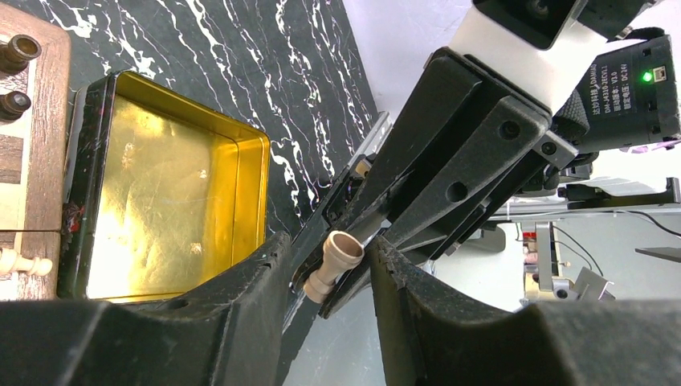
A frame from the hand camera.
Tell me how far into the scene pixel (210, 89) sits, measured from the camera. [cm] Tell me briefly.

Maybe 38.8 cm.

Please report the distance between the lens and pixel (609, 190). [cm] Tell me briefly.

Close to 41.0 cm.

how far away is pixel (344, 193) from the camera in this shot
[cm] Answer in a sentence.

I'd estimate 61.7 cm.

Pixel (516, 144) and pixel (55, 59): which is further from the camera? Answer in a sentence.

Pixel (55, 59) is the more distant one.

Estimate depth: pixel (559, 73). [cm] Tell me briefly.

Approximately 14.3 cm.

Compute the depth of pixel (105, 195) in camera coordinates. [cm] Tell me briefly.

27.9 cm or so.

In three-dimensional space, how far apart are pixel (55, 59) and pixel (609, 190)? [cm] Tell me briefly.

Approximately 55.6 cm.

